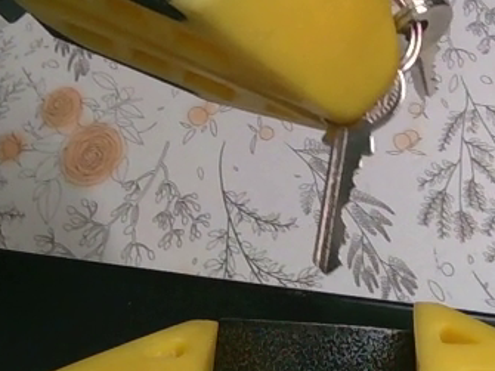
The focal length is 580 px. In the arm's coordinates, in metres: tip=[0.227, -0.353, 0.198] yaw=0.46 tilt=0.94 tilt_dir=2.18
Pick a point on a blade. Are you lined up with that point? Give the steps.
Blade: at (339, 181)
Spot straight below the gripper: (307, 341)
Error right in the image ≈ 0.008 m
Error up in the image ≈ 0.024 m
Image right, in the arm's axes = (cos(yaw), sin(yaw)) = (cos(0.46), sin(0.46)) = (0.896, 0.444)
Image up, in the arm's axes = (-sin(yaw), cos(yaw)) = (-0.444, 0.896)
Move = error right × image right + error up × image up = 0.008 × (0.896, 0.444) + 0.024 × (-0.444, 0.896) = (-0.003, 0.025) m
New position = tip + move = (0.227, -0.353) + (-0.003, 0.025) = (0.224, -0.328) m
Distance to move = √((-0.003)² + 0.025²) = 0.025 m
Lined up (within 0.02 m)? 0.025 ≥ 0.02, so no
